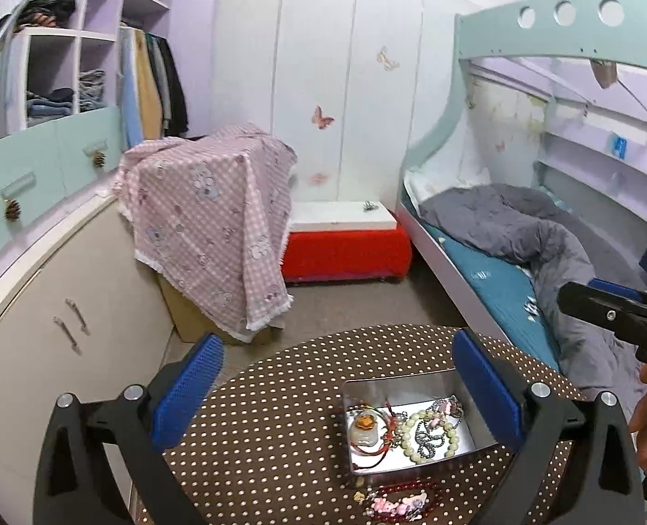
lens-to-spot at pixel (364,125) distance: 1421 millimetres
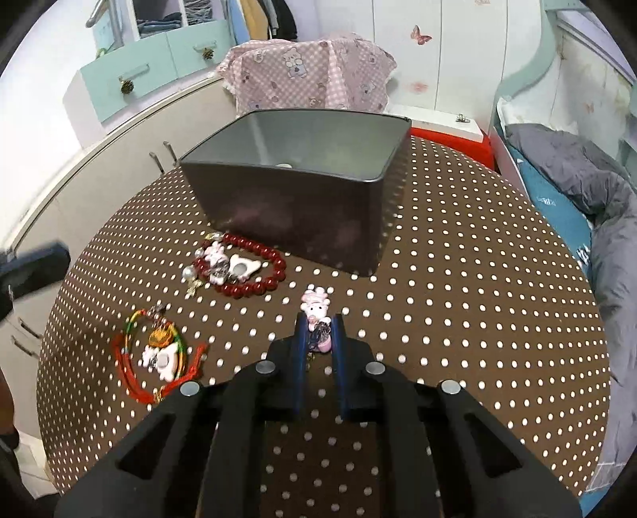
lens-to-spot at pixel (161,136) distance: 622 millimetres
